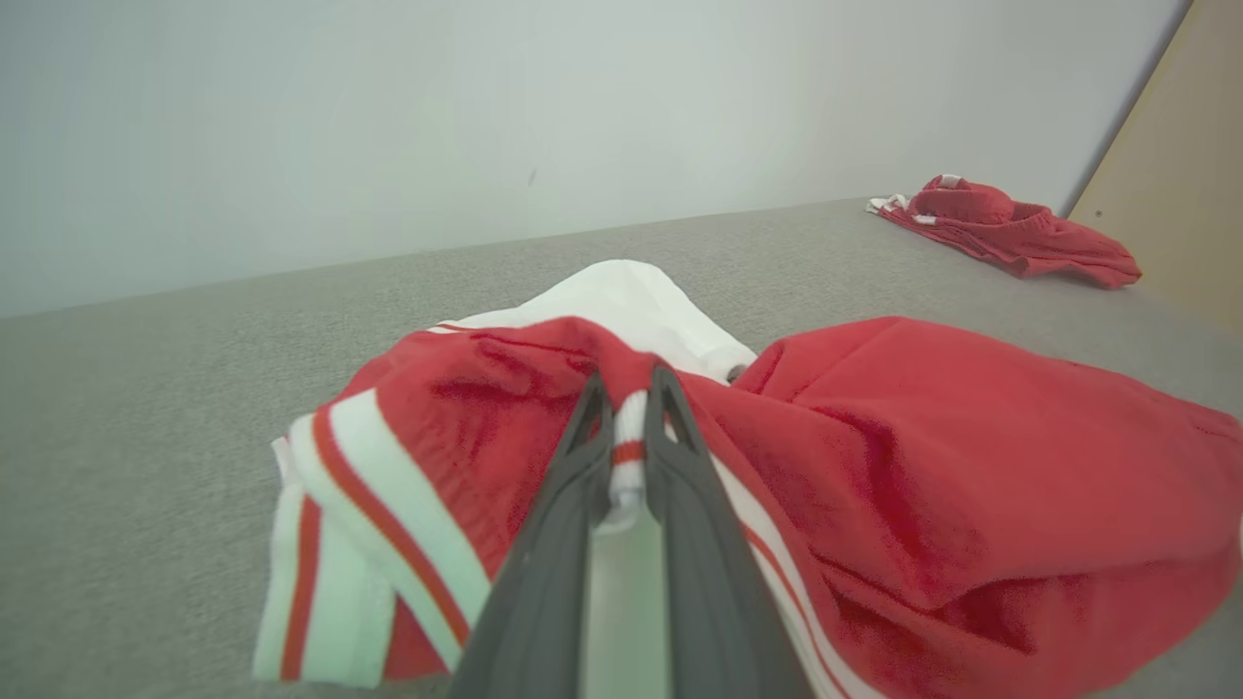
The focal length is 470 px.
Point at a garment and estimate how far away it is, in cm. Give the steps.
Position in the image: (1007, 231)
Edge pixels: (919, 192), (1129, 284)
Apparent span = sqrt((1129 - 919)^2 + (284 - 192)^2) = 229 px
Actual span: about 19.1 cm
Depth = focal length * actual span / apparent span = 470 * 19.1 / 229 = 39.2 cm
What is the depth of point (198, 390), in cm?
19.1
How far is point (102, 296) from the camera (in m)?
0.38
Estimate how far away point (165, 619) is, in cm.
12.5
